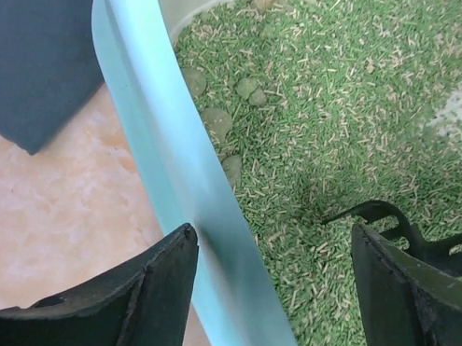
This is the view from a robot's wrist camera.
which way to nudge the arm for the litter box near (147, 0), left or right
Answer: left
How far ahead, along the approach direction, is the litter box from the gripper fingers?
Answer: about 0.063 metres
